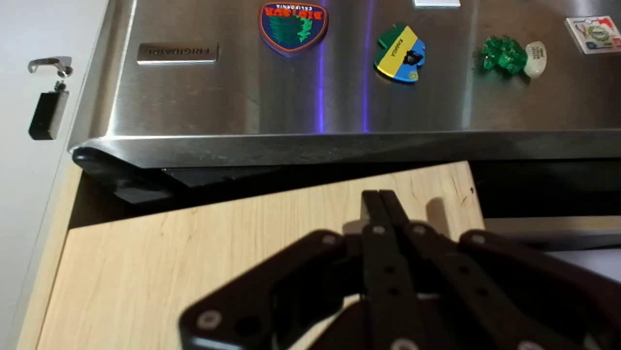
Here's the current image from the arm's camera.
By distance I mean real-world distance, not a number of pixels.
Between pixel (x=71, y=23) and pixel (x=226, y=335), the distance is 1864 mm.
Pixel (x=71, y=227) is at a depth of 380 mm.
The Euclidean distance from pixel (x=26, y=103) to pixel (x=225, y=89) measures 1372 mm.
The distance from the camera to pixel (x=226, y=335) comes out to 83 mm.
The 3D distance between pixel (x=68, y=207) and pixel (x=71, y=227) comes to 24 mm.
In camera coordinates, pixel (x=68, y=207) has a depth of 389 mm.
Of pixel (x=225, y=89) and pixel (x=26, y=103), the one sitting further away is pixel (x=26, y=103).
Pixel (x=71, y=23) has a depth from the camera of 1503 mm.
